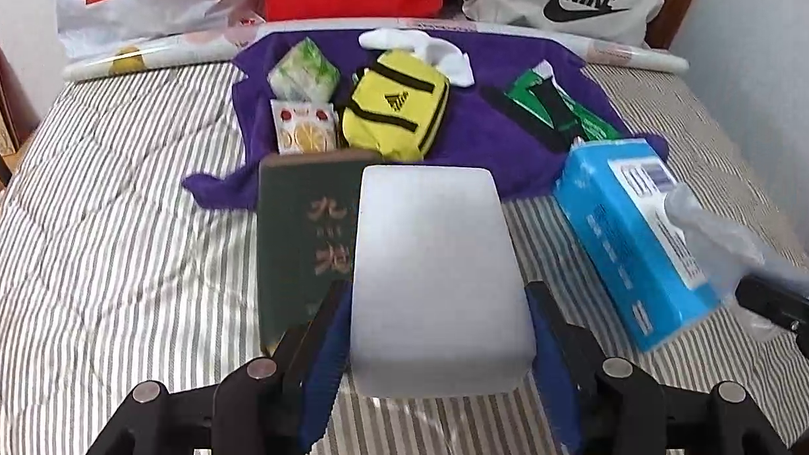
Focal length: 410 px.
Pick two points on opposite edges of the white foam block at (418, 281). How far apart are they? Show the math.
Real span ~ 4.9 cm
Edge pixels: (353, 281), (522, 281)
Span in pixels = 522 - 353 = 169 px
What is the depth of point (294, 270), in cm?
18.3
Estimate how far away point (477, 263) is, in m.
0.12
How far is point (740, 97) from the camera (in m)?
0.57
